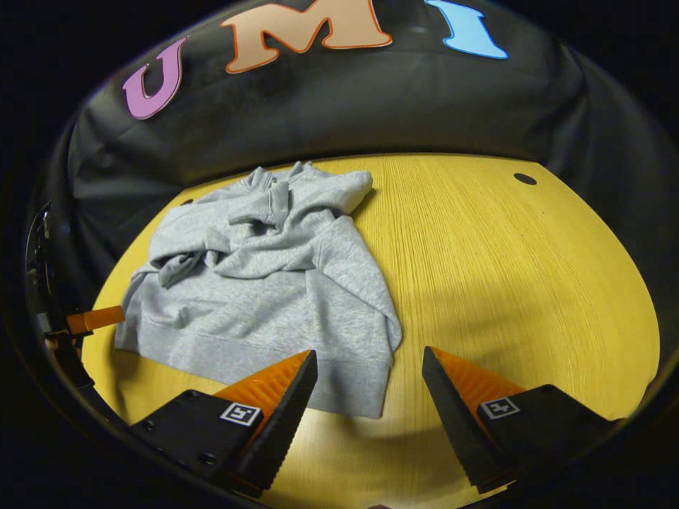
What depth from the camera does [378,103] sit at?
0.40 meters

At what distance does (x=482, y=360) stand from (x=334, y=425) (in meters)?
0.14

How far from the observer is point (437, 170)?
1.352 ft

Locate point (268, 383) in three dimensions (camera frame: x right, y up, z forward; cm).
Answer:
(-4.0, -7.7, 10.0)

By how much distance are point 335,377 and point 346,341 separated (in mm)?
36

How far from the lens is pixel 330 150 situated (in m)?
0.51

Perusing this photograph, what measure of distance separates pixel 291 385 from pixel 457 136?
59.9cm

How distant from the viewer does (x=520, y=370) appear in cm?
12.6

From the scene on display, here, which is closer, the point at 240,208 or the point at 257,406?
the point at 257,406

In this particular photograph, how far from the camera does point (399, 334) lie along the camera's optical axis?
0.18m

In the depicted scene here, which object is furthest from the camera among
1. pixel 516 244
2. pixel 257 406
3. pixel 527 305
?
pixel 516 244

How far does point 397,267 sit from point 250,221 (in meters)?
0.19

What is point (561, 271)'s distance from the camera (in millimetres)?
182

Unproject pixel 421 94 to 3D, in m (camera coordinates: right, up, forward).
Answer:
(0.166, 0.405, 0.359)

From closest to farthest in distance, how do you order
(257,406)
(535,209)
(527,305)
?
(257,406) → (527,305) → (535,209)

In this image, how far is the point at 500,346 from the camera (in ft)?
0.49

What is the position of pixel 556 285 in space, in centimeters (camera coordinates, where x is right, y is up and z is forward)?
(25.0, -4.0, 17.1)

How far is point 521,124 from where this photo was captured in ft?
1.11

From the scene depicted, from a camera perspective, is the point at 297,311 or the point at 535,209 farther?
the point at 535,209

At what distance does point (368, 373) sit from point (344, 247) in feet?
0.44

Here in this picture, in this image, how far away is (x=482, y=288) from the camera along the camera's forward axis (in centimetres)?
20.0

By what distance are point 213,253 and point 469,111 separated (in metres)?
0.60

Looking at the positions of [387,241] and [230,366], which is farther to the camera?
[387,241]
